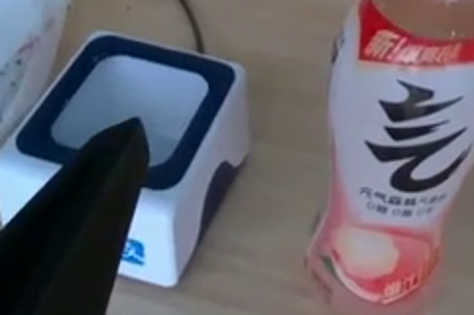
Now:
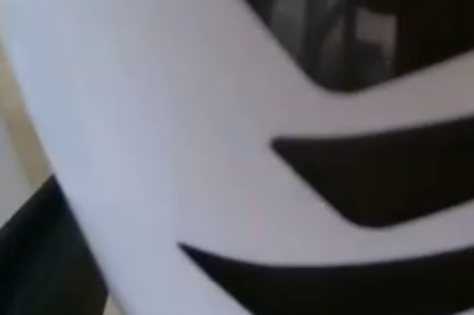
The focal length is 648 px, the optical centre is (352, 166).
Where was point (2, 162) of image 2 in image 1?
[244, 103]
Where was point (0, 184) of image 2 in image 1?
[242, 112]
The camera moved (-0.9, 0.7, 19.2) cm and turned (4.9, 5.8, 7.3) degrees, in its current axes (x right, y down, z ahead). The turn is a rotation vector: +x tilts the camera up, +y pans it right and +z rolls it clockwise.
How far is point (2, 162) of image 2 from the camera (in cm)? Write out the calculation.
Match in image 1: (244, 103)
Lens distortion: small
With the camera's turn undone = (244, 103) rotated by (-4.9, -5.8, -7.3) degrees = (172, 176)
Disparity in x = 172 − 2 = 170 px
Pixels from centre = 172 − 352 = -180 px
Depth = (focal length × move right − pixels from centre × move ahead) / disparity = (648 × (-0.9) − (-180) × 19.2) / 170 = (-583.2 − (-3456)) / 170 = 2872.8 / 170 = 16.9 cm
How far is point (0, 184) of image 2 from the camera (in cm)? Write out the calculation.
Match in image 1: (242, 112)
Lens distortion: small
With the camera's turn undone = (242, 112) rotated by (-4.9, -5.8, -7.3) degrees = (171, 186)
Disparity in x = 171 − 0 = 171 px
Pixels from centre = 171 − 352 = -181 px
Depth = (focal length × move right − pixels from centre × move ahead) / disparity = (648 × (-0.9) − (-181) × 19.2) / 171 = (-583.2 − (-3475.2)) / 171 = 2892 / 171 = 16.9 cm
